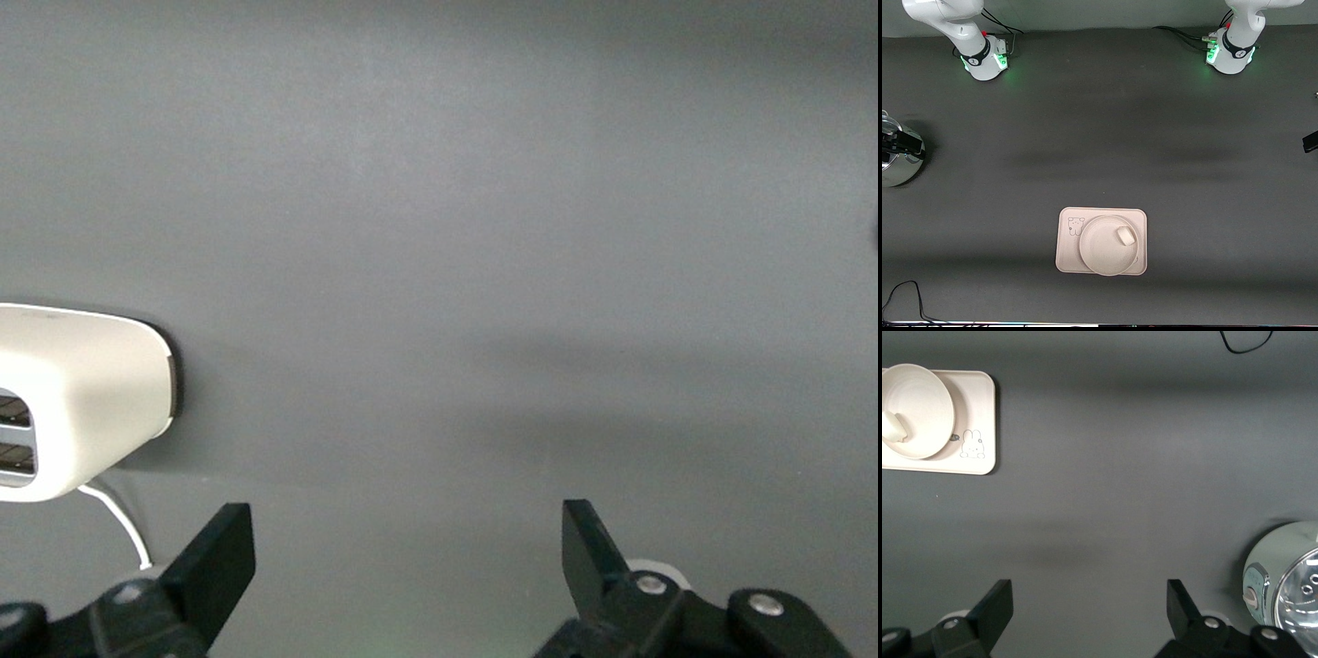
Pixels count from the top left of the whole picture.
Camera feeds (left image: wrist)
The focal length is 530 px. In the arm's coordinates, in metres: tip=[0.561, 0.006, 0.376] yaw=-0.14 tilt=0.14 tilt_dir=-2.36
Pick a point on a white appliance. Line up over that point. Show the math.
White appliance: at (77, 397)
Spot straight below the gripper: (465, 321)
Offset right in the image ≈ -0.306 m
Offset up in the image ≈ -0.035 m
Image right, in the arm's axes = (cos(yaw), sin(yaw)) = (cos(-0.14), sin(-0.14)) = (0.990, -0.140)
Image up, in the arm's axes = (-sin(yaw), cos(yaw)) = (0.140, 0.990)
Move = offset right × image right + offset up × image up = -0.306 × (0.990, -0.140) + (-0.035) × (0.140, 0.990) = (-0.308, 0.008) m
New position = tip + move = (0.561, 0.006) + (-0.308, 0.008) = (0.253, 0.014) m
Distance to move = √((-0.308)² + 0.008²) = 0.308 m
Lined up before the move (within 0.02 m)? 0.308 ≥ 0.02, so no
